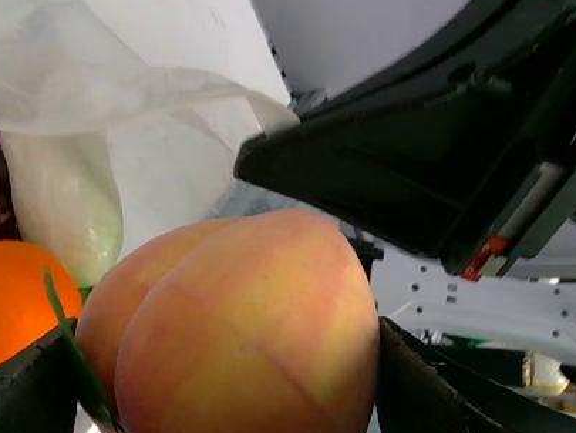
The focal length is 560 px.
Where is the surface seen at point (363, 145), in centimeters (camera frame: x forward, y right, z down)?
(20.3, 2.6, -2.5)

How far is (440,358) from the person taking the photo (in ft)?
0.39

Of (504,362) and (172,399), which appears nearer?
(172,399)

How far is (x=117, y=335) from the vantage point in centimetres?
11.8

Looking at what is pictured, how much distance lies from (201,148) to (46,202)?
25.6 cm

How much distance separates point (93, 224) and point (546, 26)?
0.23m

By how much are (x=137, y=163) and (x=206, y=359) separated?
386mm

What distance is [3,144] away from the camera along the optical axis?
298 millimetres

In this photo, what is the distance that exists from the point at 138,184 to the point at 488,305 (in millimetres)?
296

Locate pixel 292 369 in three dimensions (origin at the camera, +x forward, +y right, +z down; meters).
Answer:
(0.104, 0.001, 0.029)

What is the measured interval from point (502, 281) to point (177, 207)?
0.915 feet

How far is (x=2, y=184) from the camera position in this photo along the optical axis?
11.79 inches

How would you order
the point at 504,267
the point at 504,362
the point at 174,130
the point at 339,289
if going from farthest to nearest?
the point at 504,362 > the point at 174,130 > the point at 504,267 > the point at 339,289

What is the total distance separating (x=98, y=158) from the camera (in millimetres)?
313

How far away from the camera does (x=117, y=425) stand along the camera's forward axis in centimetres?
11.1

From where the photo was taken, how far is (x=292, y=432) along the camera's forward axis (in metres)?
0.10

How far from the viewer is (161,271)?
0.420ft

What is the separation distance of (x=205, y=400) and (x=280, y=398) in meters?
0.01

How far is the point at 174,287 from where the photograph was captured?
110 millimetres

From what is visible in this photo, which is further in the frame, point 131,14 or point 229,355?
point 131,14

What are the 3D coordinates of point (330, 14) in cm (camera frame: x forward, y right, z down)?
(67.3, 4.7, -23.2)

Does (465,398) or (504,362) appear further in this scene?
(504,362)

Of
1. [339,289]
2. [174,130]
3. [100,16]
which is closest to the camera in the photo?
[339,289]
